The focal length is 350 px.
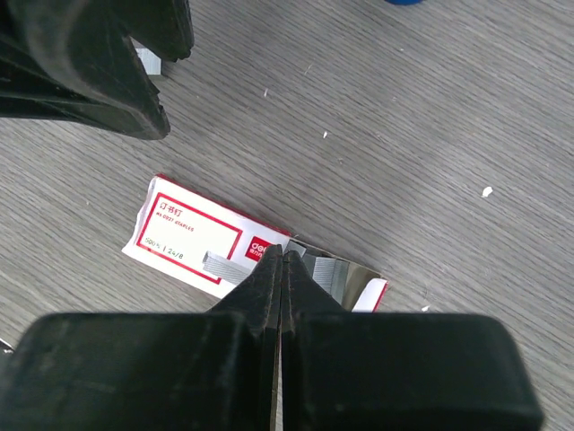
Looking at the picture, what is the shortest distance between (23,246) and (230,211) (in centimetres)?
10.8

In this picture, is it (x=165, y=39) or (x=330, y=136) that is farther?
(x=330, y=136)

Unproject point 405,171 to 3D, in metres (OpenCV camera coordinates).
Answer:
(0.055, -0.020, 0.165)

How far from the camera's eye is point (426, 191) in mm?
164

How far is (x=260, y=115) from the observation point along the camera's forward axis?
16.7cm

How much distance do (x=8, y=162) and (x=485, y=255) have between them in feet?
0.775

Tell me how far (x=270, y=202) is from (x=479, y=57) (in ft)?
0.391

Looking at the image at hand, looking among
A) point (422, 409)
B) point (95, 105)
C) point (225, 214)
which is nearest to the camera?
point (422, 409)

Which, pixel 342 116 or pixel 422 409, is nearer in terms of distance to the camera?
pixel 422 409

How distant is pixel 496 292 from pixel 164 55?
0.177 metres

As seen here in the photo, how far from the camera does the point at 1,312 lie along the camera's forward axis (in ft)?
0.569

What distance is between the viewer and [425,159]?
164 millimetres

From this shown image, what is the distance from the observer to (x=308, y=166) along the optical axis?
6.56 inches

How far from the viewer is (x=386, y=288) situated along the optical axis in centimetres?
16.5

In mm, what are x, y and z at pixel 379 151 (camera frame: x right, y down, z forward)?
(43, -30, 165)

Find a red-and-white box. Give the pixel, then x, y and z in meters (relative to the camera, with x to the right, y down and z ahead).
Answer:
[193, 235], at (-0.043, 0.009, 0.157)

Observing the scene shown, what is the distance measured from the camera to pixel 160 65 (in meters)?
0.169

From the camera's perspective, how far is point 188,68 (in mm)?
168
